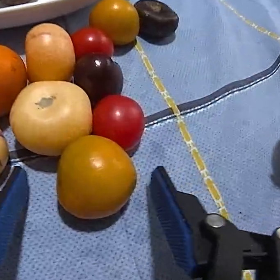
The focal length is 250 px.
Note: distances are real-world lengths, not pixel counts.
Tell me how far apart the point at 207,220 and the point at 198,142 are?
8.0 centimetres

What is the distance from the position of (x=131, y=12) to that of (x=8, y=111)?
0.113m

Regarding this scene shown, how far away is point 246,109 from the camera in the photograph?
0.584ft

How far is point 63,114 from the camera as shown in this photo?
0.379 ft

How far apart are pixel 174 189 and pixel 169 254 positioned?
41 mm

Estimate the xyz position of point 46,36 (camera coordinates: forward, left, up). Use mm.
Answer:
(127, 52, 58)

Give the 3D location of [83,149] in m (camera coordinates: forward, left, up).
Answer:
(0.104, 0.023, -0.004)

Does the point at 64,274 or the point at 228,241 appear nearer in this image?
the point at 228,241

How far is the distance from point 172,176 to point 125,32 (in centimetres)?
10.7

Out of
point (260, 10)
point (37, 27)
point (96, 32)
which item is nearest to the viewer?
point (37, 27)

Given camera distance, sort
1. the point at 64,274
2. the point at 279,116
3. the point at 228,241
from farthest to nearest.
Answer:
1. the point at 279,116
2. the point at 64,274
3. the point at 228,241

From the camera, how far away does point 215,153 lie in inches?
6.10

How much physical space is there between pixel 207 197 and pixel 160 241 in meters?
0.037

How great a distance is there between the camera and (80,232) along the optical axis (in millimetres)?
117

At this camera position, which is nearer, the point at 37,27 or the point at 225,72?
the point at 37,27

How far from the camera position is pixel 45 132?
112 millimetres

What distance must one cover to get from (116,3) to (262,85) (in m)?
0.138

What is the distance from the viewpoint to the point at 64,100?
0.388ft

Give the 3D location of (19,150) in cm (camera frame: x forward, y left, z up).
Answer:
(13.2, 6.8, -0.7)

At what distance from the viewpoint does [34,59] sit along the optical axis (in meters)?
0.126

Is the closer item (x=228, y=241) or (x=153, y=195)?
(x=228, y=241)

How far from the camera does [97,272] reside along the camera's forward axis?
10.9cm

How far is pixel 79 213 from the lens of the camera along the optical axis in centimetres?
10.5
